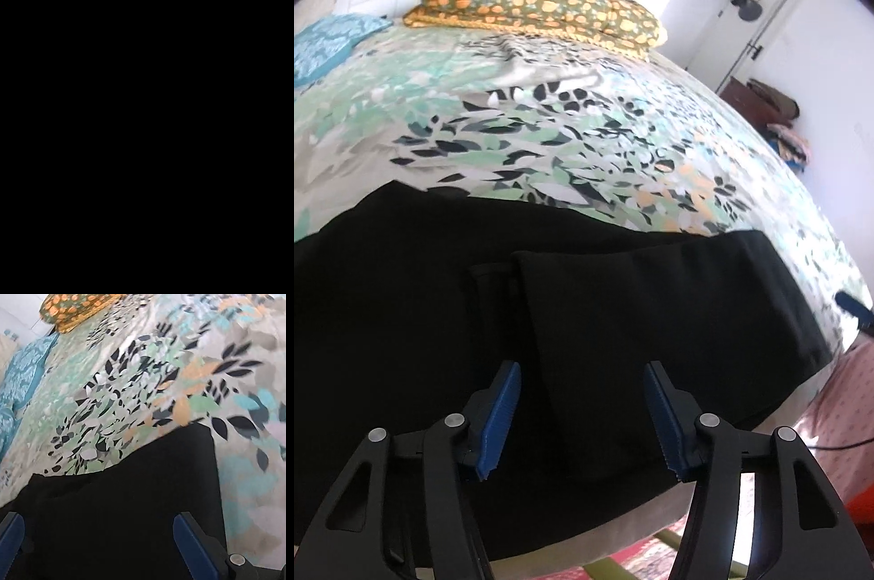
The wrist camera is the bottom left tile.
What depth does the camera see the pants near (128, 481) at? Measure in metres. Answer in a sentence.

The pants near (128, 481) has a depth from the camera of 0.250 metres.

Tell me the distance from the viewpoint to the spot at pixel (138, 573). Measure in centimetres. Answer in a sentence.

The range from the camera to the spot at pixel (138, 573) is 18.2 centimetres.

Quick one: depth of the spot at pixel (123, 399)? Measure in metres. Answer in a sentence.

The camera is separated from the spot at pixel (123, 399) by 0.421 metres.

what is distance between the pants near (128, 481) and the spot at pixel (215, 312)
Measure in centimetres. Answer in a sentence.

The pants near (128, 481) and the spot at pixel (215, 312) sit about 36.6 centimetres from each other.

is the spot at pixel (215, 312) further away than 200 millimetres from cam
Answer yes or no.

Yes

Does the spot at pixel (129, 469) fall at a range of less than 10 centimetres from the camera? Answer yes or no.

No

